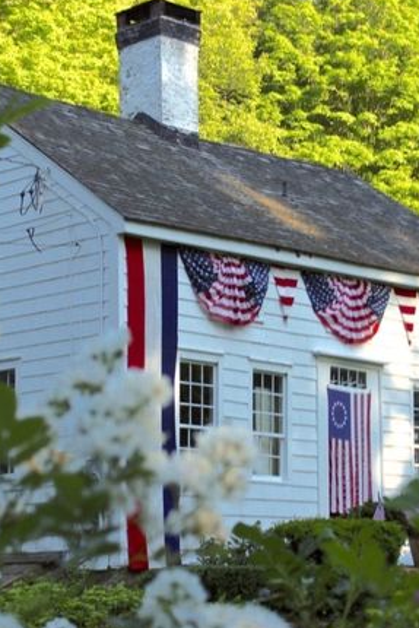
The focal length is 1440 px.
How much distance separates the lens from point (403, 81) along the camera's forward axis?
39980mm

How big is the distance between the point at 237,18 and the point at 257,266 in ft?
83.1

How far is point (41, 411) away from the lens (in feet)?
6.83

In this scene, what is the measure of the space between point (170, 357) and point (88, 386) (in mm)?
13715

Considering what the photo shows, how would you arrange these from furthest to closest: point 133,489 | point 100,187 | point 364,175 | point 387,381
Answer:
1. point 364,175
2. point 387,381
3. point 100,187
4. point 133,489

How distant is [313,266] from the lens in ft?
56.9

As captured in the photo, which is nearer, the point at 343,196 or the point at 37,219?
the point at 37,219

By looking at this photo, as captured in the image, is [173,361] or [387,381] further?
[387,381]

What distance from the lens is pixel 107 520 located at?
2.07 meters

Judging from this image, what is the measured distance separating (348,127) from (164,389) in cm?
3875

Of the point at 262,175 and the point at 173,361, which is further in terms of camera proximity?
the point at 262,175

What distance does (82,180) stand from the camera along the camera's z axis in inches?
616

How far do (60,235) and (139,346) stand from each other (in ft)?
5.35

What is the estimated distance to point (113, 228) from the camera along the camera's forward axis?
1526cm

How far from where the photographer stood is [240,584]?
40.8 feet

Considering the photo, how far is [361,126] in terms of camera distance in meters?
39.9

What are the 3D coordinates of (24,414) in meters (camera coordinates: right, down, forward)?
(-0.27, 0.15, 2.12)

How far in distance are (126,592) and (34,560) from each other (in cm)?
353

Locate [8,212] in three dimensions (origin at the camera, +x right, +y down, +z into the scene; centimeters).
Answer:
(-233, -118, 1685)

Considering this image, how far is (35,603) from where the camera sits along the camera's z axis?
7.98 ft

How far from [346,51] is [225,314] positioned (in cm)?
2561

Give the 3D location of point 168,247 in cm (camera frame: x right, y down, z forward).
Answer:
(-45, -73, 1579)

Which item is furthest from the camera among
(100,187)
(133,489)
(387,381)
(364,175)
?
(364,175)
